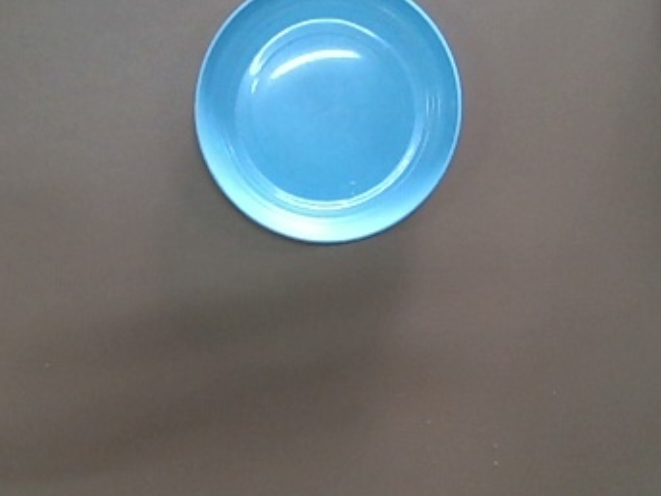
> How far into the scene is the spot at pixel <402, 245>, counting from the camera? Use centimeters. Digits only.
60.5
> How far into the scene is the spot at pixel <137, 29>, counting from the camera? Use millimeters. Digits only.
553
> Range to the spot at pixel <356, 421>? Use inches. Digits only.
24.6
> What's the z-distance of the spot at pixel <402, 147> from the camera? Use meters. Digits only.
0.583
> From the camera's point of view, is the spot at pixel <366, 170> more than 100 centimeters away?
No
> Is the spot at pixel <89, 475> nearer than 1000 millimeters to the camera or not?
Yes
